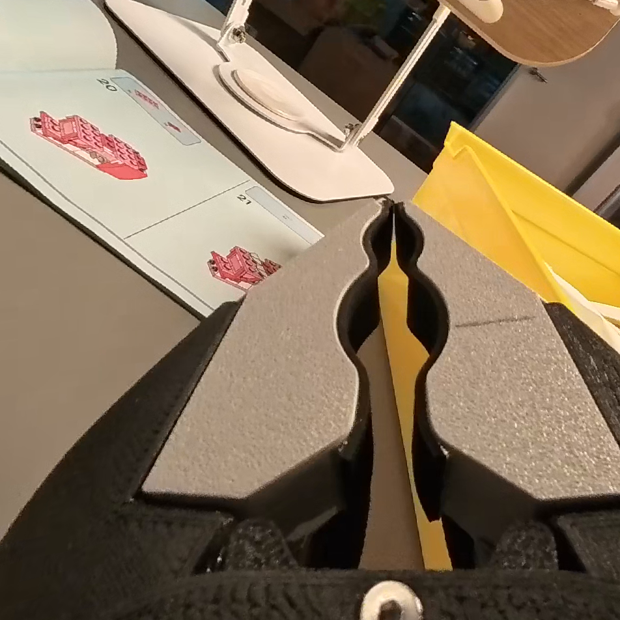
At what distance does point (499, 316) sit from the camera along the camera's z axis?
8.9 centimetres

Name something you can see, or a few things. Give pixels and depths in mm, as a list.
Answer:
- open booklet (42, 113): 247 mm

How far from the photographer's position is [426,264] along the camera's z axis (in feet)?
0.340

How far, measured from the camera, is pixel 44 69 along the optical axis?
0.274 meters

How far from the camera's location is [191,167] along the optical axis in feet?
0.949

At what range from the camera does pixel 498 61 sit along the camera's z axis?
11.818 feet

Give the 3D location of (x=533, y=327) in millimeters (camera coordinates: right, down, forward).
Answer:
(39, 3, 86)

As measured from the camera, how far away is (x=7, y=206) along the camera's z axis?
8.05 inches

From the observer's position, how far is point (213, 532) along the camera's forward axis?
0.067 meters

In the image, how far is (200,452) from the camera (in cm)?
7.6
